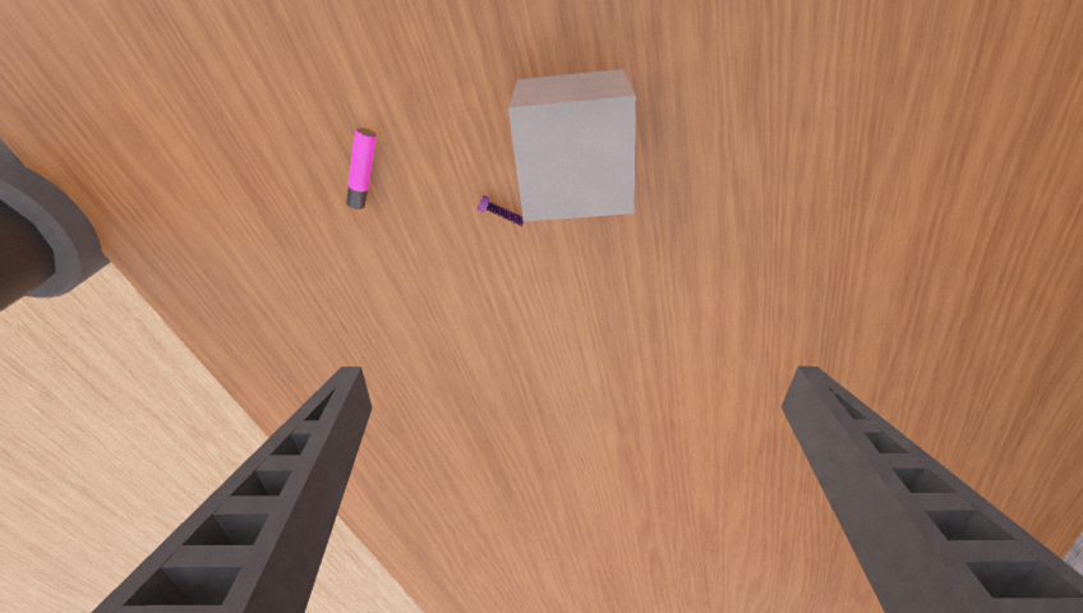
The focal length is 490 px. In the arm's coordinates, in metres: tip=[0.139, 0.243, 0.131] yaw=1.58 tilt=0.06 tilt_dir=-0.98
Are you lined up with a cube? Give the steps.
Cube: at (575, 144)
Where the gripper would land: (571, 162)
Offset right in the image ≈ 0.001 m
Offset up in the image ≈ 0.008 m
Image right, in the arm's axes = (cos(yaw), sin(yaw)) = (cos(1.58), sin(1.58)) = (-0.009, 1.000)
Image up, in the arm's axes = (-sin(yaw), cos(yaw)) = (-1.000, -0.009)
Move = offset right · image right + offset up · image up = 0.001 · (-0.009, 1.000) + 0.008 · (-1.000, -0.009) = (-0.008, 0.001) m
Goal = tip + move = (0.139, 0.243) + (-0.008, 0.001) = (0.131, 0.244) m
Length of the move = √((-0.008)² + 0.001²) = 0.008 m
Lined up (within 0.02 m)? 0.008 < 0.02, so yes
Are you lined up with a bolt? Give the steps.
Bolt: at (499, 211)
Where the gripper would land: (571, 162)
Offset right in the image ≈ -0.038 m
Offset up in the image ≈ -0.046 m
Image right, in the arm's axes = (cos(yaw), sin(yaw)) = (cos(1.58), sin(1.58)) = (-0.009, 1.000)
Image up, in the arm's axes = (-sin(yaw), cos(yaw)) = (-1.000, -0.009)
Move = offset right · image right + offset up · image up = -0.038 · (-0.009, 1.000) + (-0.046) · (-1.000, -0.009) = (0.046, -0.038) m
Goal = tip + move = (0.139, 0.243) + (0.046, -0.038) = (0.185, 0.205) m
Length of the move = √(0.046² + (-0.038)²) = 0.060 m
Lined up (within 0.02 m)? 0.060 ≥ 0.02, so no
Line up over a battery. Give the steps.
Battery: at (360, 167)
Where the gripper would land: (571, 162)
Offset right in the image ≈ -0.112 m
Offset up in the image ≈ -0.021 m
Image right, in the arm's axes = (cos(yaw), sin(yaw)) = (cos(1.58), sin(1.58)) = (-0.009, 1.000)
Image up, in the arm's axes = (-sin(yaw), cos(yaw)) = (-1.000, -0.009)
Move = offset right · image right + offset up · image up = -0.112 · (-0.009, 1.000) + (-0.021) · (-1.000, -0.009) = (0.022, -0.112) m
Goal = tip + move = (0.139, 0.243) + (0.022, -0.112) = (0.161, 0.131) m
Length of the move = √(0.022² + (-0.112)²) = 0.114 m
Already lined up (within 0.02 m)? 0.114 ≥ 0.02, so no
